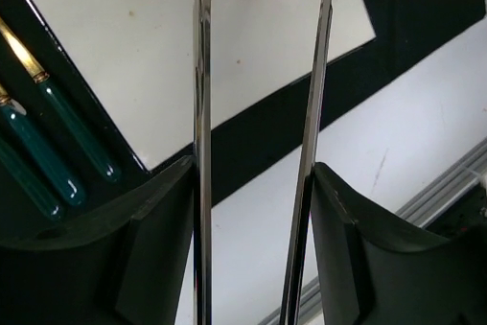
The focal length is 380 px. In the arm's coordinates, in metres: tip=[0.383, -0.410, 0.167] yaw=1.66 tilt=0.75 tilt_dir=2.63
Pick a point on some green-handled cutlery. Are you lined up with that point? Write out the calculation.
Green-handled cutlery: pixel (35, 190)
Where the gripper would land, going straight down: (171, 100)
Gap right in the picture ≈ -0.090 m
Gap up in the picture ≈ -0.052 m
Picture right, in the arm's axes = (cos(yaw), sin(yaw)) = (cos(1.66), sin(1.66)) = (-0.089, 0.996)
Picture up, in the arm's axes = (-sin(yaw), cos(yaw)) = (-0.996, -0.089)
Move = gap right · picture right + gap up · picture up = -0.090 · (-0.089, 0.996) + (-0.052) · (-0.996, -0.089) = (0.060, -0.085) m
Goal = tip + move = (0.383, -0.410) + (0.060, -0.085) = (0.443, -0.495) m
Distance to move = √(0.060² + (-0.085)²) = 0.104 m
Lined up (within 0.02 m)? 0.104 ≥ 0.02, so no
